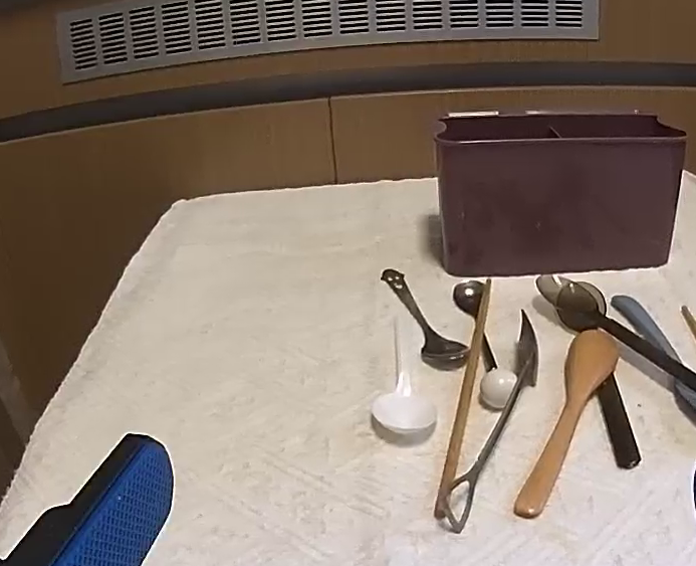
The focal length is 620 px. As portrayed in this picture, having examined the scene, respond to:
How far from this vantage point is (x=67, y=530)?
0.084 m

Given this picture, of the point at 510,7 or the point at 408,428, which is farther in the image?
the point at 510,7

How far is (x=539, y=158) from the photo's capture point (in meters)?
0.398

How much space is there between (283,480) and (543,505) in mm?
123

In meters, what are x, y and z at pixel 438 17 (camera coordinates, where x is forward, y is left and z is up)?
(0.579, -0.086, 0.268)

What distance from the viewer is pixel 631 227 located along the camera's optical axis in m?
0.417

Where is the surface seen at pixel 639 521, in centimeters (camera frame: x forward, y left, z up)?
(23.6, -12.5, -10.7)

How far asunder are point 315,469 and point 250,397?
2.88 inches

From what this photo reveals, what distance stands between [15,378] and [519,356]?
754 millimetres

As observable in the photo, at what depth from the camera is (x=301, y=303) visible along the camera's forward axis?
439 millimetres

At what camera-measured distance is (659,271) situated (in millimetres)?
425

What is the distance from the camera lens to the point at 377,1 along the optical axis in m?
0.574

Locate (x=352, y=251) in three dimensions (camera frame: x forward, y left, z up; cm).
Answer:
(50.6, -0.3, 2.5)

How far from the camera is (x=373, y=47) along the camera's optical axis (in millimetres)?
597

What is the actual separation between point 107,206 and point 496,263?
0.469 metres

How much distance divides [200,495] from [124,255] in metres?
0.495

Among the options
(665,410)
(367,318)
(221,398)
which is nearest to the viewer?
(665,410)

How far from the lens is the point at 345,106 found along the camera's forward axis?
62.7 cm

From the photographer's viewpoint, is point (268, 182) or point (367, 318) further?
point (268, 182)

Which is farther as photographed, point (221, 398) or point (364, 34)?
point (364, 34)

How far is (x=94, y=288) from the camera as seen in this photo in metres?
0.739

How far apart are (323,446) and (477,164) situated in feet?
0.705

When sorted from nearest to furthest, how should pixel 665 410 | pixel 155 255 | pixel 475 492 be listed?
pixel 475 492
pixel 665 410
pixel 155 255
